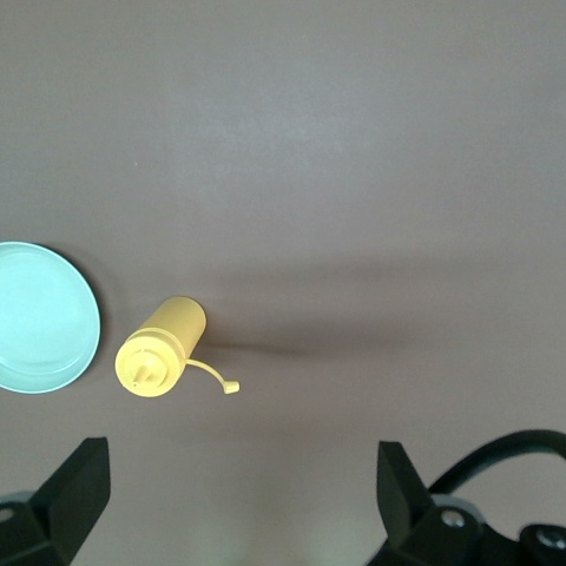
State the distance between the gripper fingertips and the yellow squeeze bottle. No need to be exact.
280 millimetres
